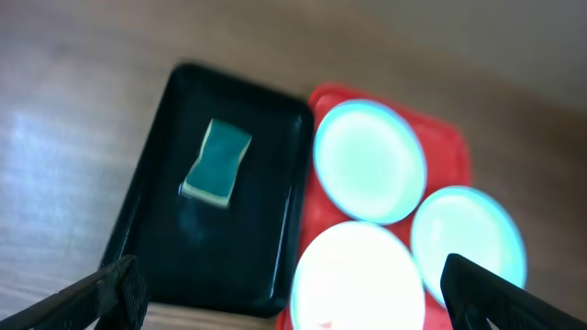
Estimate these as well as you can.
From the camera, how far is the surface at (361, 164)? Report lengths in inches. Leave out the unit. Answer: 17.4
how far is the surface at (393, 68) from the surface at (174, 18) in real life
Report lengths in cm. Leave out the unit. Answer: 36.8
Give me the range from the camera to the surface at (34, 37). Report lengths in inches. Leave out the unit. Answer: 13.6
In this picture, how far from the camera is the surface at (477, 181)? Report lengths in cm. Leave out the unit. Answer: 52.0
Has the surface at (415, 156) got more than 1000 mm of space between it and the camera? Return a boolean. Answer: False
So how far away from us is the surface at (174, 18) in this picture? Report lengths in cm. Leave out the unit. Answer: 41.5
